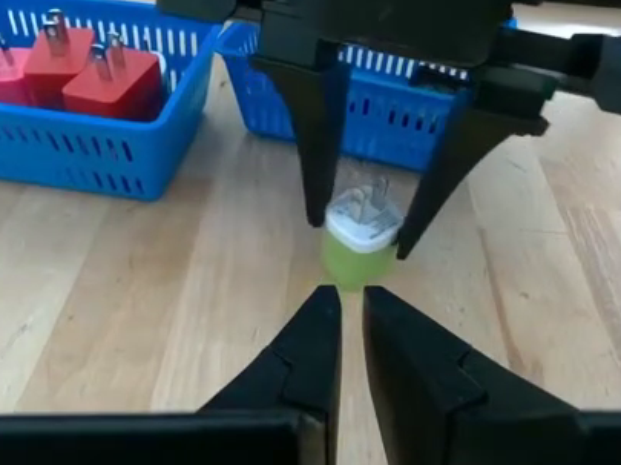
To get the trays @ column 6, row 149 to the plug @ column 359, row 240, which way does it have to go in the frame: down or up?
down
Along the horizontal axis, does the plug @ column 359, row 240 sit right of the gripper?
yes
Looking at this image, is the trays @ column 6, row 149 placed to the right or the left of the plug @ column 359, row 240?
left
